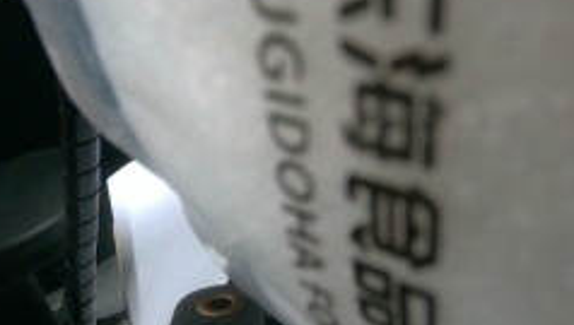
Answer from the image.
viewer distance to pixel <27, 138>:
338 mm
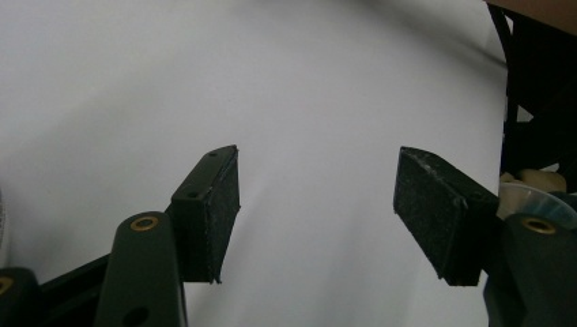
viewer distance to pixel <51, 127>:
157 mm
